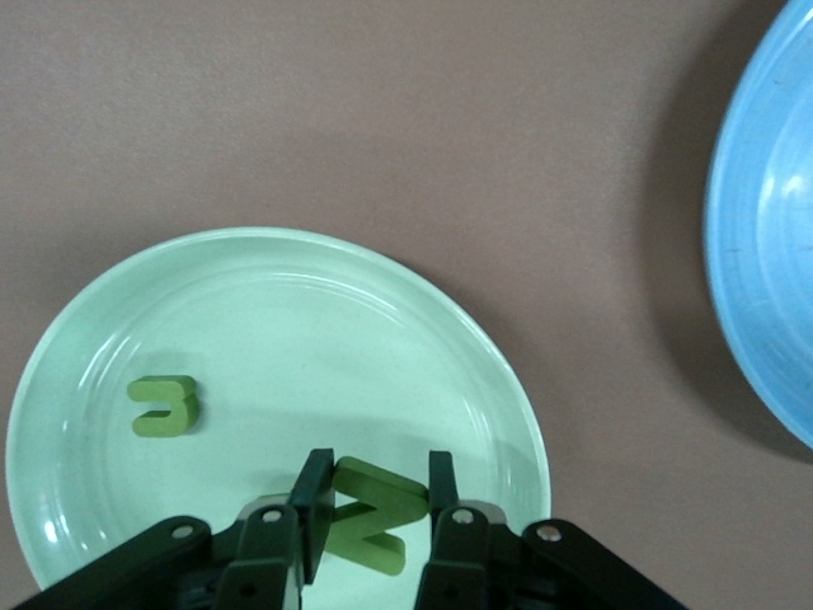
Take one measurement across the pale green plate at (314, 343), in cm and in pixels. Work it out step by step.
Real size: about 17.7 cm
Opposite edges: (10, 421), (508, 364)
Apparent size = sqrt((508 - 10)^2 + (421 - 364)^2) = 501 px
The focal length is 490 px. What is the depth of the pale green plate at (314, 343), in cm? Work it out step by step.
Depth = focal length * real size / apparent size = 490 * 17.7 / 501 = 17.3 cm
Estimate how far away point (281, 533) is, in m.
0.11
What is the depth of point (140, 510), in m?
0.20
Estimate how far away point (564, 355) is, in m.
0.18
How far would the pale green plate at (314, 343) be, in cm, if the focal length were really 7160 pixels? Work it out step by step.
Depth = focal length * real size / apparent size = 7160 * 17.7 / 501 = 253.0 cm
